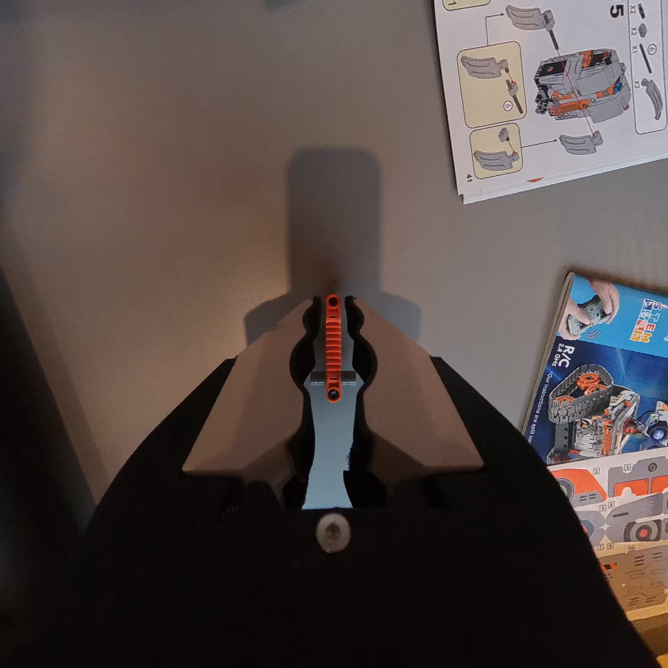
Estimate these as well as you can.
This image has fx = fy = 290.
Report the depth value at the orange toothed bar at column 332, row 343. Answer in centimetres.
13.8 cm

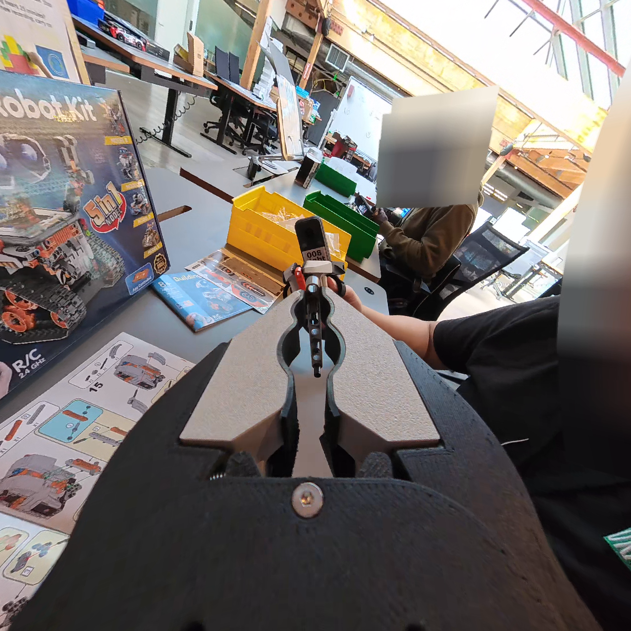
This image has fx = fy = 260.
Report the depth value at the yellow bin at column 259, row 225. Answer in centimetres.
57.3 cm

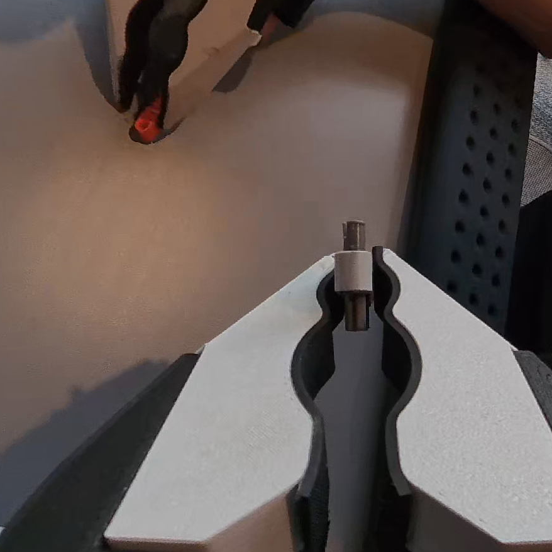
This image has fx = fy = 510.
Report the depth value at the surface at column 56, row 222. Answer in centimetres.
24.5 cm

